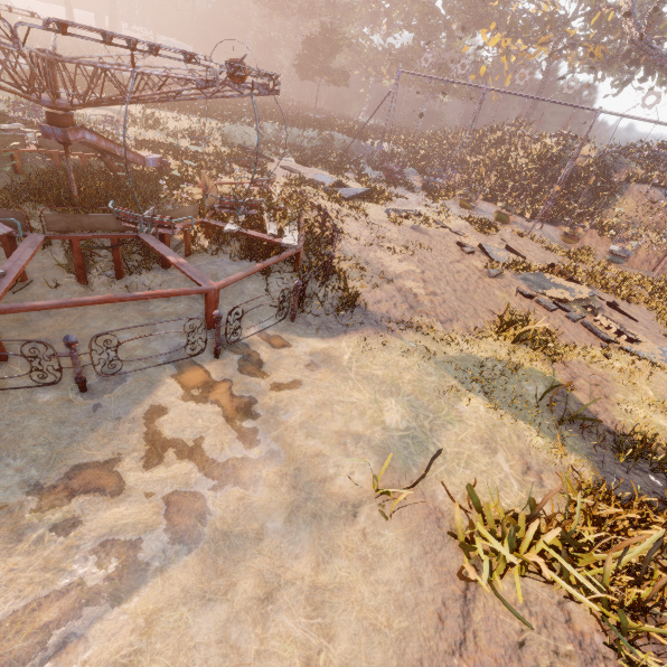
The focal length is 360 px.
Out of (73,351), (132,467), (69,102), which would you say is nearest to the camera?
(132,467)

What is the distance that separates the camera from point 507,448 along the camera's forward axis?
19.1 feet

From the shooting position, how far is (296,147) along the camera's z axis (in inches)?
1058

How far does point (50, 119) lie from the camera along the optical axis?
8.25 metres

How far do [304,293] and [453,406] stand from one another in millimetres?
3876

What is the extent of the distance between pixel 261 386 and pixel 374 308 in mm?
3647

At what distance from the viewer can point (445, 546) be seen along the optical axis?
4.26 m

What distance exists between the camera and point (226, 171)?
15.7 metres

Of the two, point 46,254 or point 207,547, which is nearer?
point 207,547

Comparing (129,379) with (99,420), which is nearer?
(99,420)

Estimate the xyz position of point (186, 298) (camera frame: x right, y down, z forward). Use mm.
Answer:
(-3129, -747, 7625)

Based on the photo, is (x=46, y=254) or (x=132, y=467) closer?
(x=132, y=467)

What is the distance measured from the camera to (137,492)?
4178 millimetres

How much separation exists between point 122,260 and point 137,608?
7.43 m

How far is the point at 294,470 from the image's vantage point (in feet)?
15.7

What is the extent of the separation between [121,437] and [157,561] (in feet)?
5.80

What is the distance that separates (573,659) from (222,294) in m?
7.81

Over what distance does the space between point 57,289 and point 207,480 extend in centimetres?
594

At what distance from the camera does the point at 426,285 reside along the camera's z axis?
1030cm

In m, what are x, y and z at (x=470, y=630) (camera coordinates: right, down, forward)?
(1.39, 3.02, 3.61)

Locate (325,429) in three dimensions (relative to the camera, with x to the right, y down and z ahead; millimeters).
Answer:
(-126, 1442, 5377)

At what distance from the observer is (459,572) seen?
145 inches

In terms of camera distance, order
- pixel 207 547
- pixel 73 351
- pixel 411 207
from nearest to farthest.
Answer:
pixel 207 547 < pixel 73 351 < pixel 411 207
